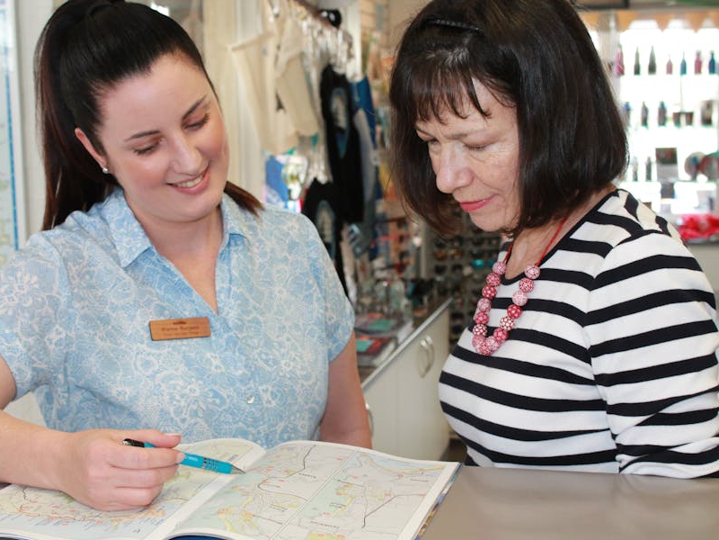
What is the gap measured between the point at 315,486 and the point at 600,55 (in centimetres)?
92

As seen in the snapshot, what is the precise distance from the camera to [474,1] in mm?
1389

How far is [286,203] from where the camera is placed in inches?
149

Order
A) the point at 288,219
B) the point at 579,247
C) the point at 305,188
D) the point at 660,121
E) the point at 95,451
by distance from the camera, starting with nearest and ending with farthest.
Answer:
the point at 95,451 → the point at 579,247 → the point at 288,219 → the point at 305,188 → the point at 660,121

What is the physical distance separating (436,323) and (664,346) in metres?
3.74

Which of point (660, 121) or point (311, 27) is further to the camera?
point (660, 121)

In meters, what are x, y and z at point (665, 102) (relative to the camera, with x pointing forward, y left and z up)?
(8.01, -3.01, 1.65)

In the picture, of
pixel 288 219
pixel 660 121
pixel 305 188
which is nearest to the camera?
pixel 288 219

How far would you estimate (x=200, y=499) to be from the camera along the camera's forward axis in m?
1.17

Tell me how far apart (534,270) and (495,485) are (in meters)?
0.43

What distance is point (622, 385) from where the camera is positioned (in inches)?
49.5

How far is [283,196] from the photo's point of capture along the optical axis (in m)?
3.76

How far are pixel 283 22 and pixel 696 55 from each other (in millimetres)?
5812

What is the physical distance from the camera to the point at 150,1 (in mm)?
2805

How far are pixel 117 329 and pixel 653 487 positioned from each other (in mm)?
988

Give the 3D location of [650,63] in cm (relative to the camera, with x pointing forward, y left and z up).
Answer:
(804, -287, 204)

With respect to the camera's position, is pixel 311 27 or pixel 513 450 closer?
pixel 513 450

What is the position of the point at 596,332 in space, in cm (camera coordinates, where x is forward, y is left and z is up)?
(129, -38, -10)

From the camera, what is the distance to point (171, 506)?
45.7 inches

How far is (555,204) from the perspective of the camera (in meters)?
1.42

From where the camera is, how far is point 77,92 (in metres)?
1.56

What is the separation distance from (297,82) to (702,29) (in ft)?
19.6

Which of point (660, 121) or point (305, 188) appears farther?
point (660, 121)
